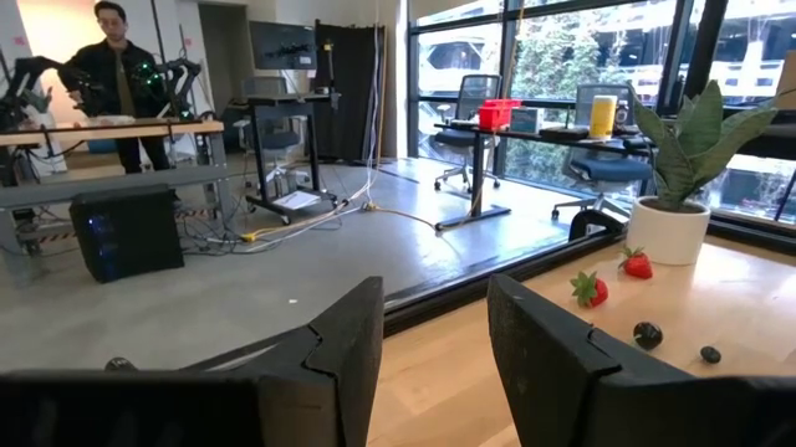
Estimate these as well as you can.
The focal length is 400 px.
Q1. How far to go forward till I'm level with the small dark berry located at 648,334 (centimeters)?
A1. 23.2

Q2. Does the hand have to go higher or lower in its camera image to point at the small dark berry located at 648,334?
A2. down

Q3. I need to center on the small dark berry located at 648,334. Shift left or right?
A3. right

